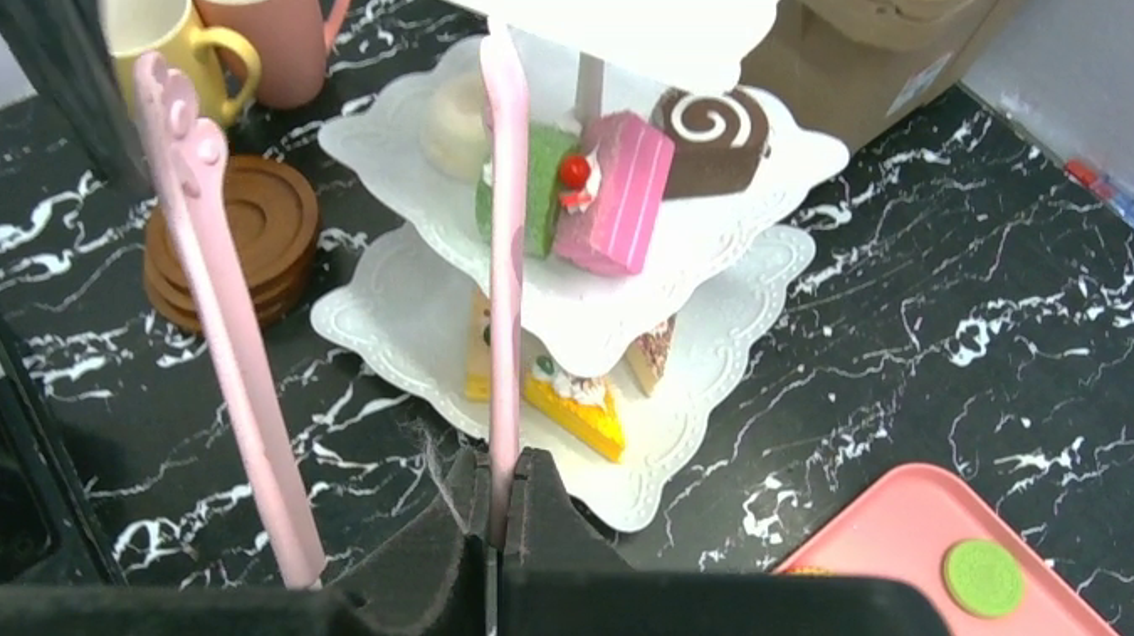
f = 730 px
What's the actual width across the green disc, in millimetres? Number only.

46

